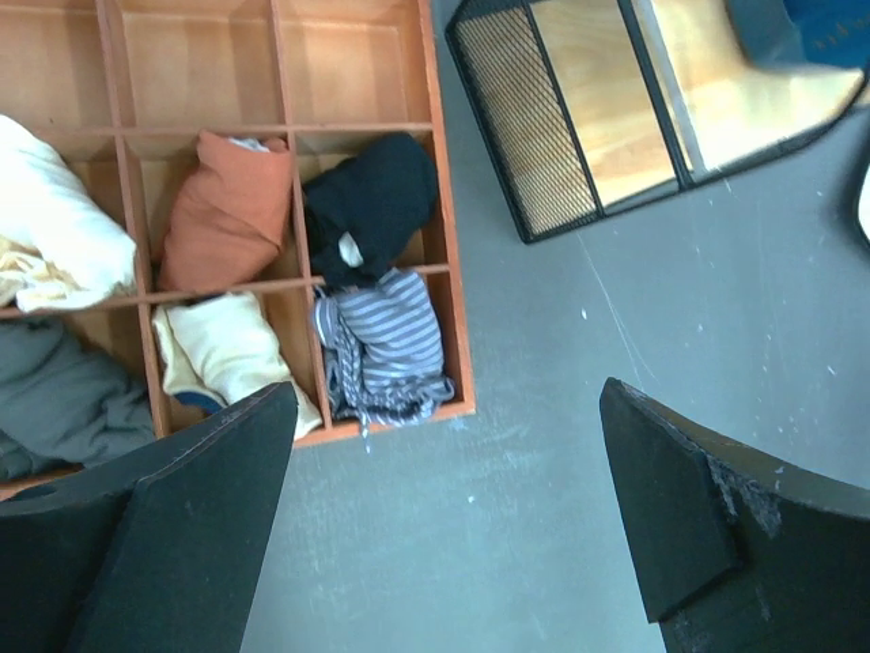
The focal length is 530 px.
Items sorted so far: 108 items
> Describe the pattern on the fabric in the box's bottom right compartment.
It has light and dark greyish-blue stripes.
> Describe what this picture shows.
Two dark gripper fingers reach over a grey surface with a divided wooden box of folded or bundled fabrics on the left and a black mesh holder at the upper right.
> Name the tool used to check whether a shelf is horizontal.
A spirit level
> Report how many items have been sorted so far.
108 items
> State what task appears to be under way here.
Pieces of fabric seem to be getting sorted into the compartments of a divided box.
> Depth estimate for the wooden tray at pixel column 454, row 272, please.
About 32.0 centimetres
